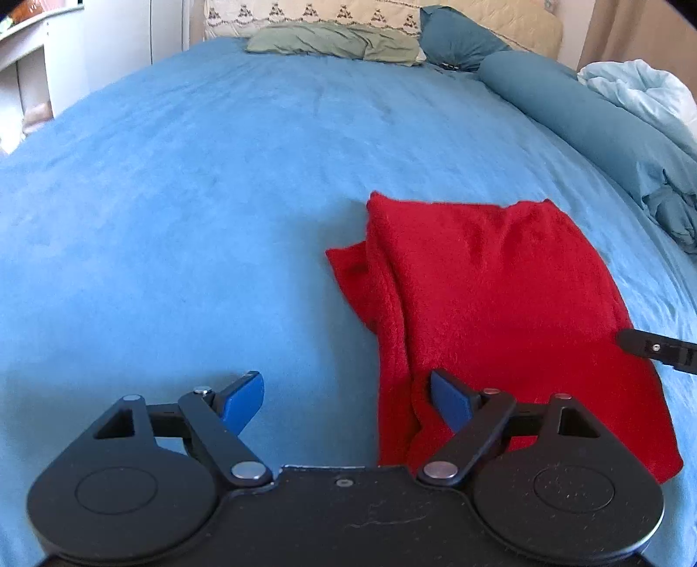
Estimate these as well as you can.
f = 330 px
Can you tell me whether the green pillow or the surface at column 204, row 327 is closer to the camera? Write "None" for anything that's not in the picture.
the surface at column 204, row 327
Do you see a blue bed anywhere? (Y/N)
Y
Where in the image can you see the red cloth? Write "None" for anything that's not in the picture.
column 492, row 297
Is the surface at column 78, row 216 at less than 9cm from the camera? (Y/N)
N
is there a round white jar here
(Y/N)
N
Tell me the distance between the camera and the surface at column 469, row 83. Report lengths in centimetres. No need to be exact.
~82cm
